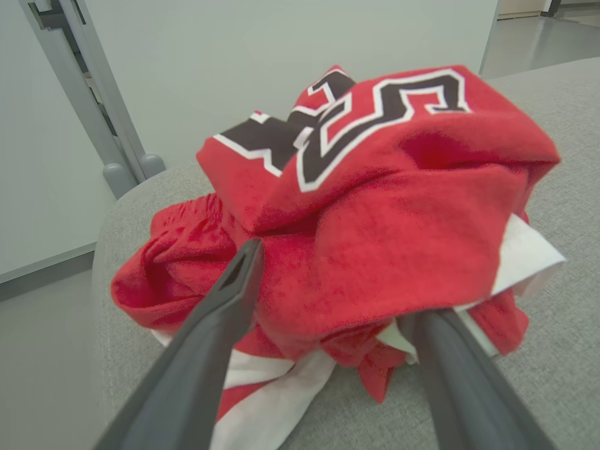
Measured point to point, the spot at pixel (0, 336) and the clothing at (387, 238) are 83 cm apart.
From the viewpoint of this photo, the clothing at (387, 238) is 9 cm away.
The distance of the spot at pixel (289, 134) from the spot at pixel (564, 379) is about 18 cm.
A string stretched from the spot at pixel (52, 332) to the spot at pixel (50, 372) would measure 9 cm.
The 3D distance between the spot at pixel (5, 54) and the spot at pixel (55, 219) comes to 30 cm.
